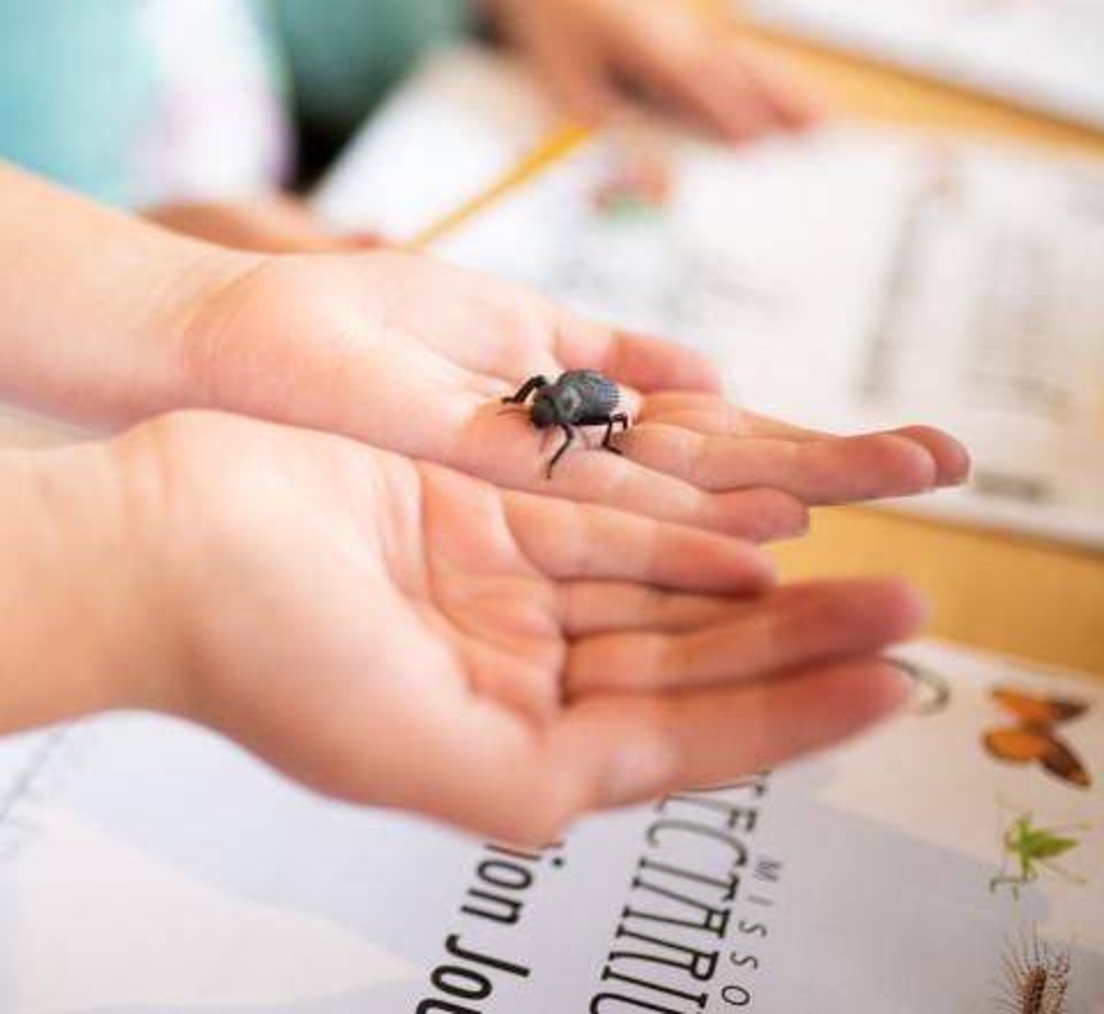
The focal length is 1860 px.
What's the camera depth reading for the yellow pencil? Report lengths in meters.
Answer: Depth: 0.441 m.
